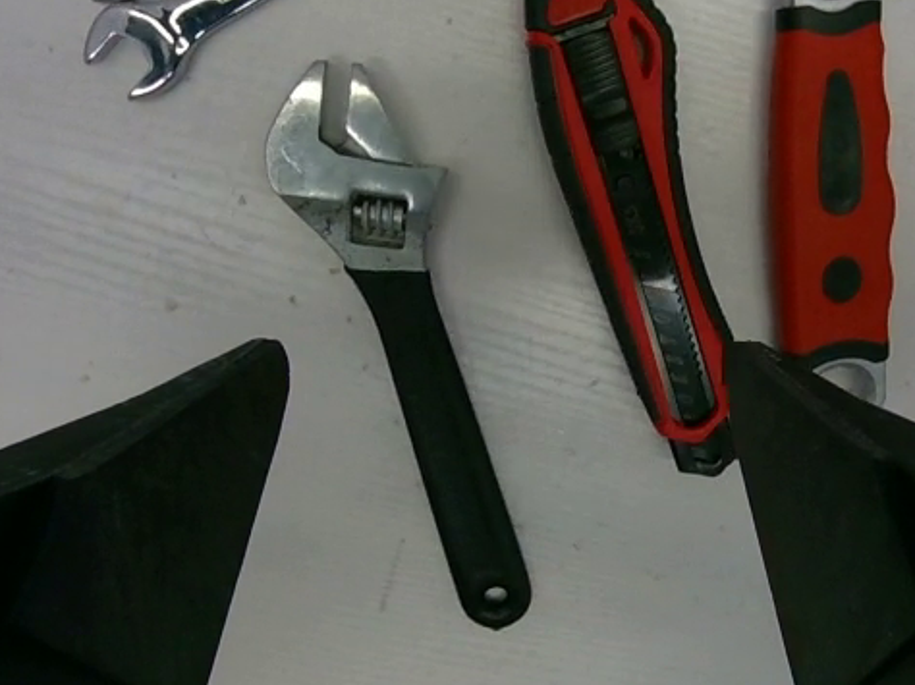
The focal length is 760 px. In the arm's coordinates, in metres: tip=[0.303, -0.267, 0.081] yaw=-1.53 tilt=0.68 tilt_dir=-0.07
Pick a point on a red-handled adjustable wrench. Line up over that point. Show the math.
Red-handled adjustable wrench: pixel (831, 168)
Spot straight below the gripper: (493, 272)
Gap right in the picture ≈ 0.096 m
Gap up in the picture ≈ 0.030 m
Picture right, in the arm's axes = (cos(yaw), sin(yaw)) = (cos(-1.53), sin(-1.53)) = (0.041, -0.999)
Picture up, in the arm's axes = (-sin(yaw), cos(yaw)) = (0.999, 0.041)
Move = gap right · picture right + gap up · picture up = 0.096 · (0.041, -0.999) + 0.030 · (0.999, 0.041) = (0.034, -0.095) m
Goal = tip + move = (0.303, -0.267) + (0.034, -0.095) = (0.337, -0.362) m
Length of the move = √(0.034² + (-0.095)²) = 0.101 m
Lined up before the move (within 0.02 m)? 0.101 ≥ 0.02, so no
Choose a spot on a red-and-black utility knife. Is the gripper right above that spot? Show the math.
Red-and-black utility knife: pixel (626, 207)
Spot straight below the gripper: (493, 272)
Gap right in the picture ≈ 0.037 m
Gap up in the picture ≈ 0.021 m
Picture right, in the arm's axes = (cos(yaw), sin(yaw)) = (cos(-1.53), sin(-1.53)) = (0.041, -0.999)
Picture up, in the arm's axes = (-sin(yaw), cos(yaw)) = (0.999, 0.041)
Move = gap right · picture right + gap up · picture up = 0.037 · (0.041, -0.999) + 0.021 · (0.999, 0.041) = (0.022, -0.036) m
Goal = tip + move = (0.303, -0.267) + (0.022, -0.036) = (0.325, -0.303) m
Length of the move = √(0.022² + (-0.036)²) = 0.042 m
Lined up (within 0.02 m)? 0.042 ≥ 0.02, so no
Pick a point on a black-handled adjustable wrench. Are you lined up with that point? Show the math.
Black-handled adjustable wrench: pixel (392, 332)
Spot straight below the gripper: (493, 272)
Gap right in the picture ≈ -0.031 m
Gap up in the picture ≈ -0.017 m
Picture right, in the arm's axes = (cos(yaw), sin(yaw)) = (cos(-1.53), sin(-1.53)) = (0.041, -0.999)
Picture up, in the arm's axes = (-sin(yaw), cos(yaw)) = (0.999, 0.041)
Move = gap right · picture right + gap up · picture up = -0.031 · (0.041, -0.999) + (-0.017) · (0.999, 0.041) = (-0.018, 0.030) m
Goal = tip + move = (0.303, -0.267) + (-0.018, 0.030) = (0.285, -0.237) m
Length of the move = √((-0.018)² + 0.030²) = 0.035 m
Lined up (within 0.02 m)? 0.035 ≥ 0.02, so no
